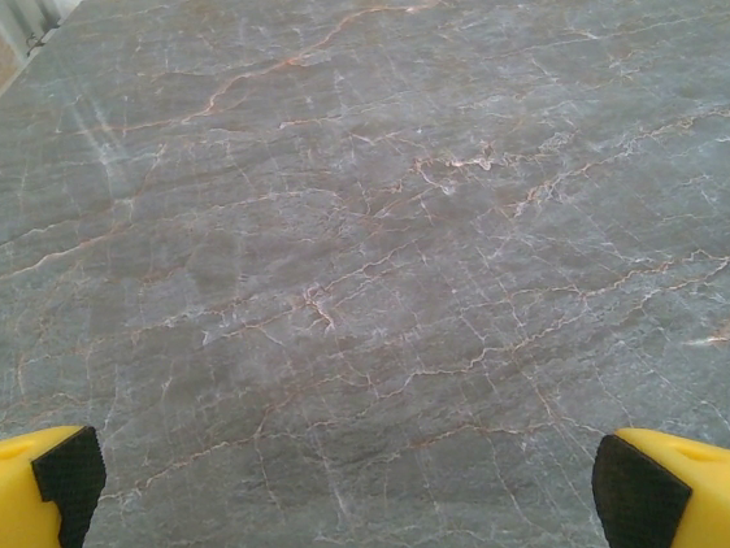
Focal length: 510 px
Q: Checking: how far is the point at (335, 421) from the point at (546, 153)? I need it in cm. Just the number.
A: 16.4
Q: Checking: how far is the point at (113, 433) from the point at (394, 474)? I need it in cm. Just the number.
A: 9.8
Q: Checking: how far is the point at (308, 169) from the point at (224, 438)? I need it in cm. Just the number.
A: 13.6
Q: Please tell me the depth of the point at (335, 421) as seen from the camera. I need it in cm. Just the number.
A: 17.3
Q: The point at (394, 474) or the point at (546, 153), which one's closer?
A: point at (394, 474)
